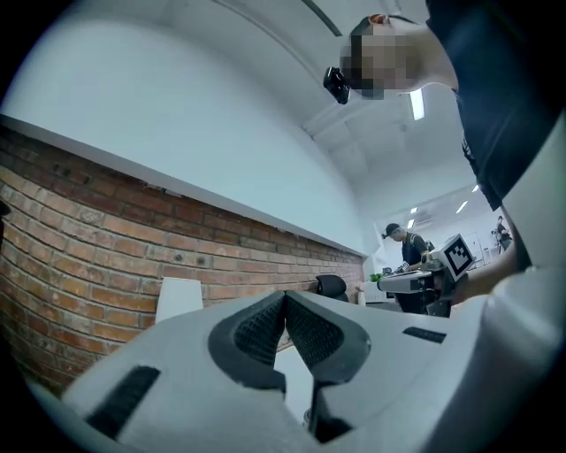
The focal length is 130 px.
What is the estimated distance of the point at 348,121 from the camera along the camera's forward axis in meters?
1.544

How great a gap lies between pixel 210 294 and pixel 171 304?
21.1 cm

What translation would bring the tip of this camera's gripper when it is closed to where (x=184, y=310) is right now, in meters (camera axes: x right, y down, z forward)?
(-0.263, 0.165, 0.156)

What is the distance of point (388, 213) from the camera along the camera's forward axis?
6.777ft

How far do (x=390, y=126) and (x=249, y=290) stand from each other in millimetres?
2800

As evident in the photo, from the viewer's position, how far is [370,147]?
1.939 meters

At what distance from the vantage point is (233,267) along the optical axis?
0.559 metres

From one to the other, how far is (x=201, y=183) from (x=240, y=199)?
0.160 metres

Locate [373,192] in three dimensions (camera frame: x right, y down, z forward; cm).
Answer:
(184.1, -68.5, 234.2)

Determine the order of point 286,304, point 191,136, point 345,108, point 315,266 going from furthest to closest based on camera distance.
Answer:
point 345,108 > point 315,266 > point 191,136 > point 286,304

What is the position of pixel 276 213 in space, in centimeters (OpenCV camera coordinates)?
(-3.0, -6.3, 65.5)

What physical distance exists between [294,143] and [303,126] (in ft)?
2.123

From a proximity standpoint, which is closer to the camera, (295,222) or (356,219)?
(295,222)

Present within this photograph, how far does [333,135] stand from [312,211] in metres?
1.662

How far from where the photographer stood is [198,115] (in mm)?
443

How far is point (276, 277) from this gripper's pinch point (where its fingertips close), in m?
0.650

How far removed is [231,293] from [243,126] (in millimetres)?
873

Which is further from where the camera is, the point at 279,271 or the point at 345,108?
the point at 345,108

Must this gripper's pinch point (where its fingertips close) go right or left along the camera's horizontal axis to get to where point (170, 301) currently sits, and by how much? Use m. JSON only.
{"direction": "left", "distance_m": 0.295}

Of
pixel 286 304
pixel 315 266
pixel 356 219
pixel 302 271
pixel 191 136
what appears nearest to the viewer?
pixel 286 304

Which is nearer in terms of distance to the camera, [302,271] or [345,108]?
[302,271]

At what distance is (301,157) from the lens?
110.5cm

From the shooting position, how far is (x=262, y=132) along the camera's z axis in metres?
0.774

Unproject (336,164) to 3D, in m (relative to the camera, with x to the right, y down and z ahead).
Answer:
(1.007, -1.162, 2.253)

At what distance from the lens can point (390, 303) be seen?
3.564 ft

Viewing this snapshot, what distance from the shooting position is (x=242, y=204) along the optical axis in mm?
526

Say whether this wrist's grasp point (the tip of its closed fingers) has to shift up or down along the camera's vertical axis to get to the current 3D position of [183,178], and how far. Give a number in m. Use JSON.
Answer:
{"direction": "up", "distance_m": 0.212}
